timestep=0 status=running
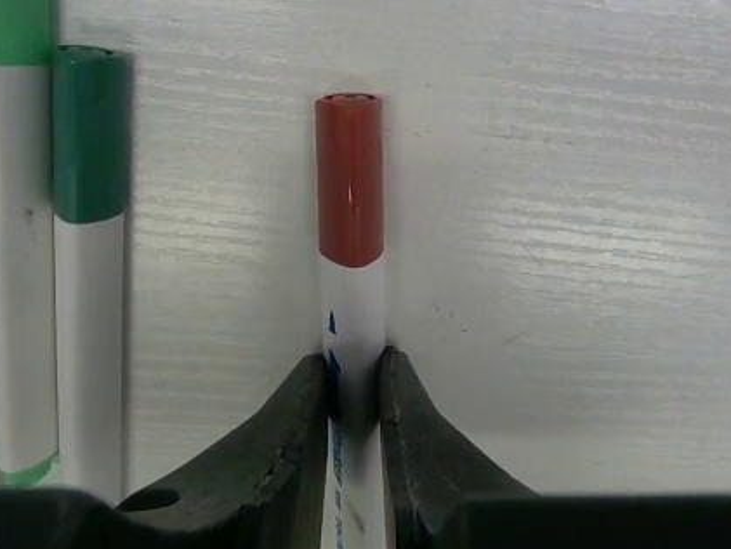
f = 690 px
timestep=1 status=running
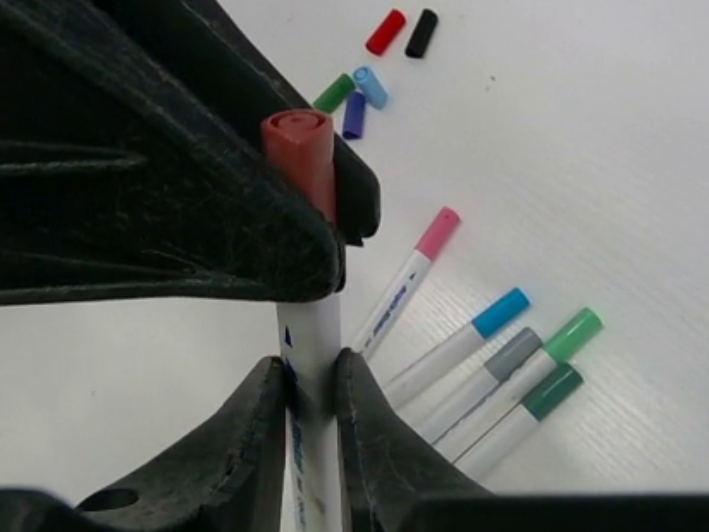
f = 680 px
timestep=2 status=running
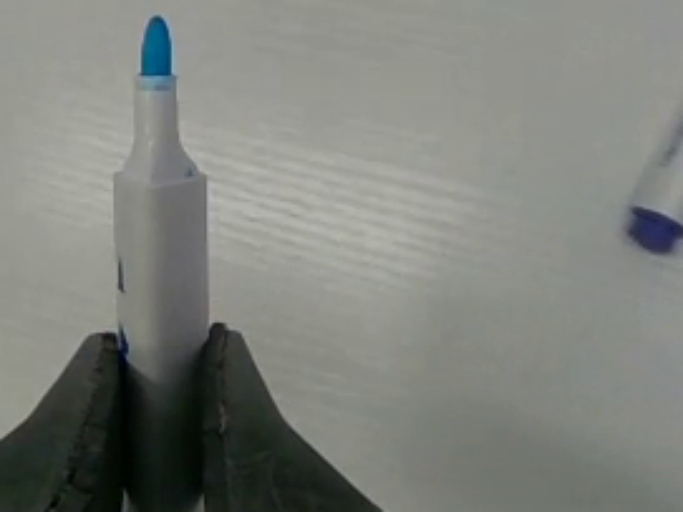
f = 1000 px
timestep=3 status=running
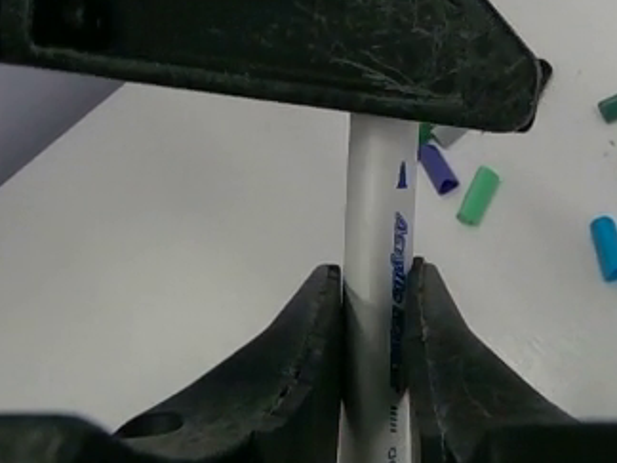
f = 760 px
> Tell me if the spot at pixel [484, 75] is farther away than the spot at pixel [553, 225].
No.
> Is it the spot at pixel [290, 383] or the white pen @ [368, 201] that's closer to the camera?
The spot at pixel [290, 383].
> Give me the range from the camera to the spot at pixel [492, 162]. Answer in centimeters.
40.0 cm.
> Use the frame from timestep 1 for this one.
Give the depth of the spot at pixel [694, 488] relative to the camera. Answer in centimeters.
29.5 cm.
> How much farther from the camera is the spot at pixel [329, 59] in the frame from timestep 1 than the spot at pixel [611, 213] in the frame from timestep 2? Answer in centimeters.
22.8 cm.
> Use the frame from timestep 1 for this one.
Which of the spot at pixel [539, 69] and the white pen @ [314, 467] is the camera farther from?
The spot at pixel [539, 69].
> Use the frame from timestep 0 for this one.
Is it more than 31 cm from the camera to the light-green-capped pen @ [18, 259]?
No.
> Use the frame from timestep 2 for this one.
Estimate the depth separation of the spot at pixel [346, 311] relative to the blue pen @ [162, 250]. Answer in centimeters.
12.2 cm.
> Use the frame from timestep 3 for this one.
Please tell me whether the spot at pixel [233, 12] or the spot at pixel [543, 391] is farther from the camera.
The spot at pixel [543, 391].
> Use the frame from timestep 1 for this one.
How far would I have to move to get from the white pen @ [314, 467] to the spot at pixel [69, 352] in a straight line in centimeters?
37.1 cm.
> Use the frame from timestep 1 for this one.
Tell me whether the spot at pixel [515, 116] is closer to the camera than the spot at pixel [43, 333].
Yes.
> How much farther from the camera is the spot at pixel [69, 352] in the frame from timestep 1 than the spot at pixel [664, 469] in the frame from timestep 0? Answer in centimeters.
31.0 cm.
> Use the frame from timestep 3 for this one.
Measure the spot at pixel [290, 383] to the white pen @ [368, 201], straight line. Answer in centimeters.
5.0 cm.
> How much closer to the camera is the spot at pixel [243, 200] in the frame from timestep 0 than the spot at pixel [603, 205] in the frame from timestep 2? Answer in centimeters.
10.5 cm.
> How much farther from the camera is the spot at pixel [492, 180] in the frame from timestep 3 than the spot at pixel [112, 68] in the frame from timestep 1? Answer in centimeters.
29.2 cm.
